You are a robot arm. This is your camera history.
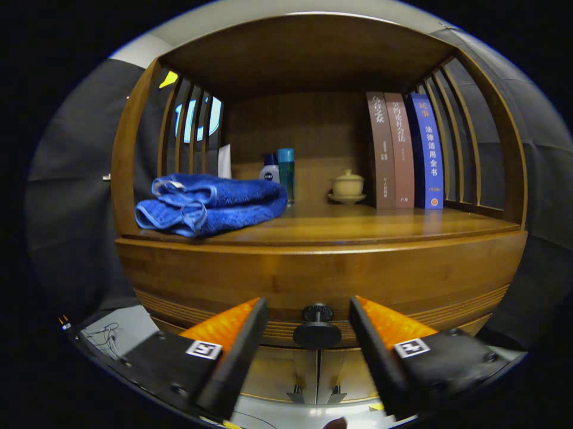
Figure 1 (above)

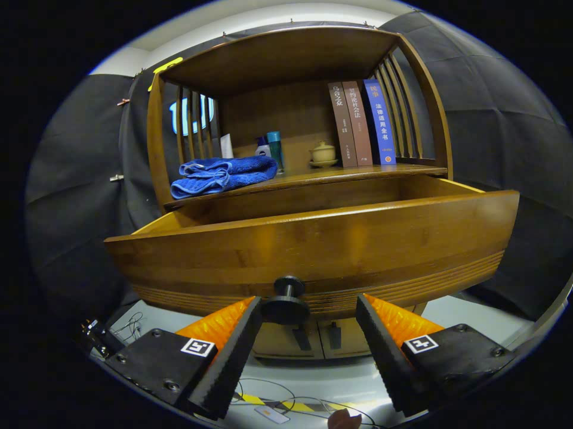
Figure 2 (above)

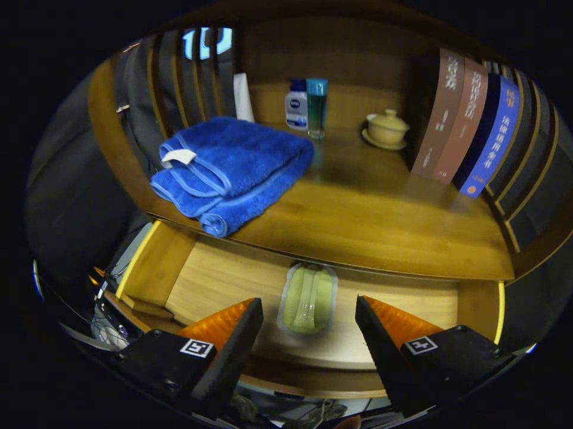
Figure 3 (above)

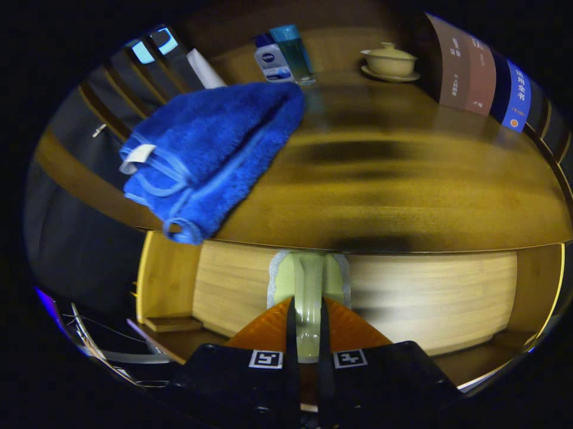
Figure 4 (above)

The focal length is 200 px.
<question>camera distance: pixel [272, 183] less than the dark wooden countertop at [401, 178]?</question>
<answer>nope</answer>
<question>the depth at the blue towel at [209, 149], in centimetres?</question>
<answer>about 12.4 cm</answer>
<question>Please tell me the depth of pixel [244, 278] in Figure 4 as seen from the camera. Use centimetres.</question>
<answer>about 23.8 cm</answer>
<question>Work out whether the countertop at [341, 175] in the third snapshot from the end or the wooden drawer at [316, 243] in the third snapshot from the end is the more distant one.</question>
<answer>the countertop</answer>
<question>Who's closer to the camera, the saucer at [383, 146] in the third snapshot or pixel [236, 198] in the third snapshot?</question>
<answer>pixel [236, 198] in the third snapshot</answer>
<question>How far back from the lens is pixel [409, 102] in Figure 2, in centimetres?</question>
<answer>about 28.4 cm</answer>
